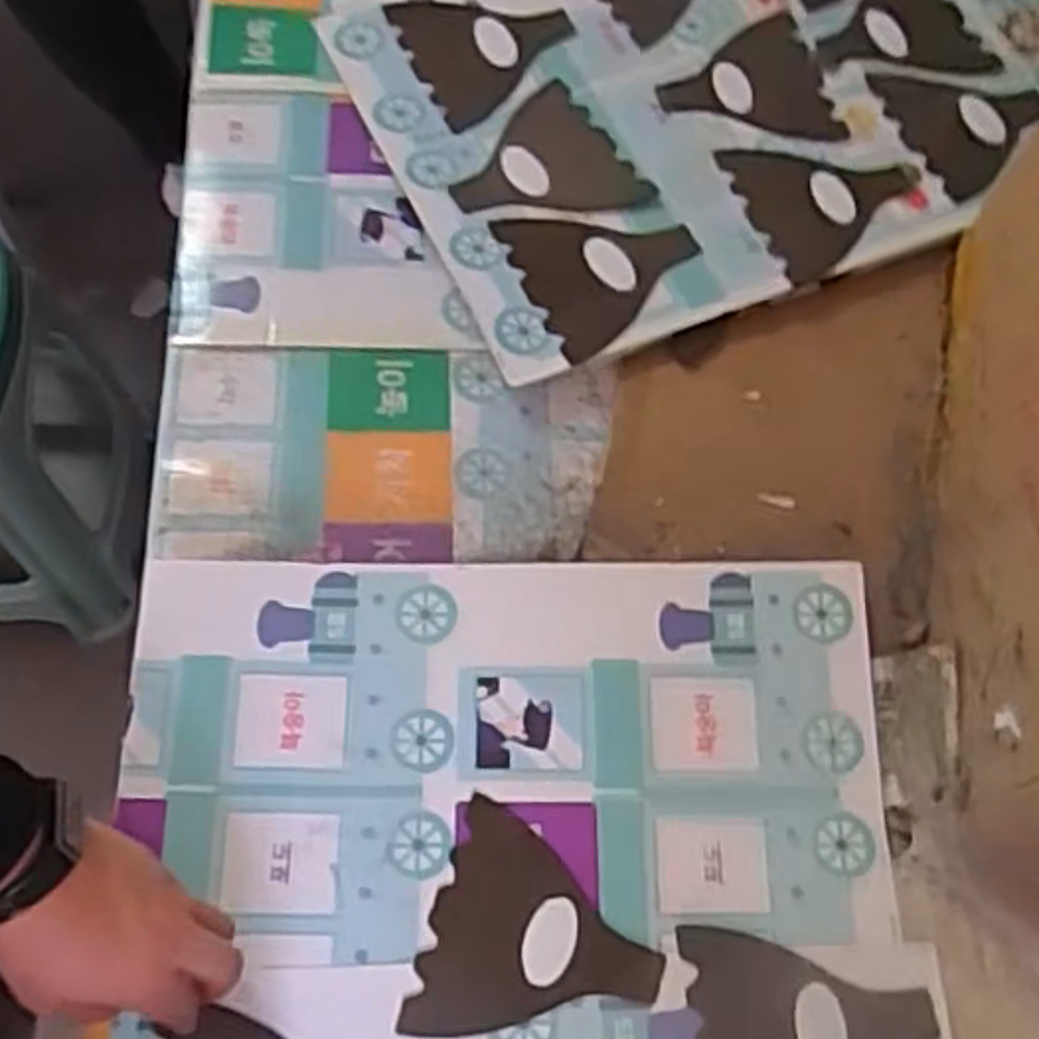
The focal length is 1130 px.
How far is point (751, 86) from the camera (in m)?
0.893
